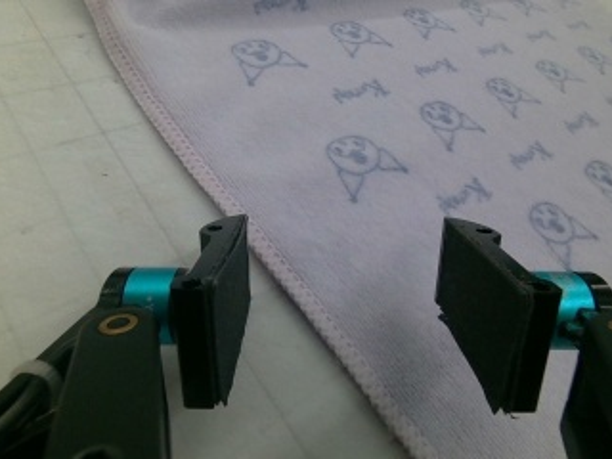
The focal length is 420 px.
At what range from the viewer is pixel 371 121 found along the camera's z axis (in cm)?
16.6

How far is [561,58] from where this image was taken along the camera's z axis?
9.92 inches

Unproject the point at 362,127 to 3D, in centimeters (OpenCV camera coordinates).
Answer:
(2.2, -4.0, 16.2)

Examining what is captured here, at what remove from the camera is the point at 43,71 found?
0.13 metres

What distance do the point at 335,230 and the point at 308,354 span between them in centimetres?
4.1

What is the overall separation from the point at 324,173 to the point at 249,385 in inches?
2.93

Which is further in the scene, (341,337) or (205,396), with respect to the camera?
(341,337)

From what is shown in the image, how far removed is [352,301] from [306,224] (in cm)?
2.7

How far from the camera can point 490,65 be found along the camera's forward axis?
22.2 centimetres

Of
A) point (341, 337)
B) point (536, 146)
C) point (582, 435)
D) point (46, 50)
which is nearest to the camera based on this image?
point (582, 435)

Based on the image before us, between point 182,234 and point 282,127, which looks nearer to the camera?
point 182,234

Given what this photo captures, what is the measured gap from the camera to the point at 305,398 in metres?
0.10

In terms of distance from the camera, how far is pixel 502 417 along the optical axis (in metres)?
0.10

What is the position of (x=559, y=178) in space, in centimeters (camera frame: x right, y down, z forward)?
(11.1, -2.2, 18.1)

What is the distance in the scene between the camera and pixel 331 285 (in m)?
0.12

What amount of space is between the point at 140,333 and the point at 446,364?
8.4 centimetres

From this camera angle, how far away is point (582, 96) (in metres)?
0.23

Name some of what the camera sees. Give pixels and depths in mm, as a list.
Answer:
- towel (473, 125): 185 mm
